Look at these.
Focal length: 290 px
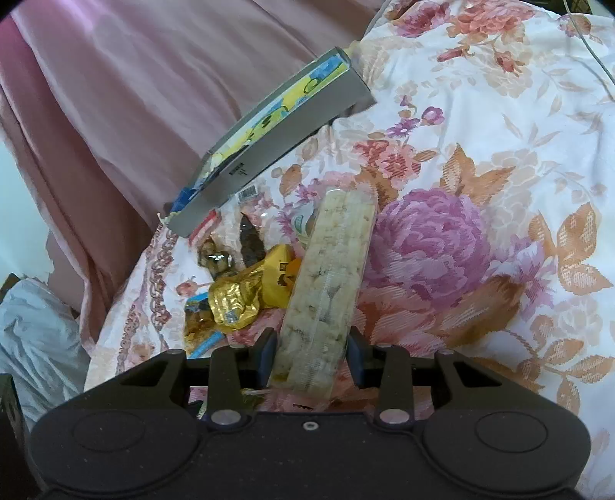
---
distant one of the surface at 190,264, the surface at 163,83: the surface at 163,83
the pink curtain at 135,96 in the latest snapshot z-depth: 52.4 cm
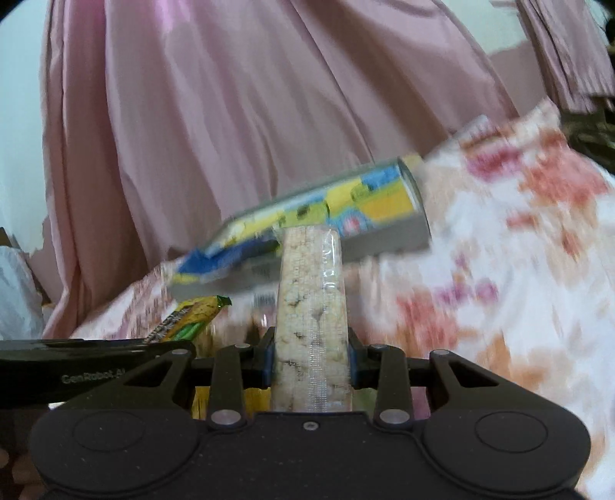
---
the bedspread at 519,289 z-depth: 20.4 cm
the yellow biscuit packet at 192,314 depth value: 20.1 cm
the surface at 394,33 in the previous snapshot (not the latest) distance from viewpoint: 30.9 cm
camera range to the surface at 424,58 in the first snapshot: 24.5 cm
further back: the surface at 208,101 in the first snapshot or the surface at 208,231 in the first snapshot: the surface at 208,101 in the first snapshot
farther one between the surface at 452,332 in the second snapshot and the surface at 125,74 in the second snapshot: the surface at 125,74 in the second snapshot
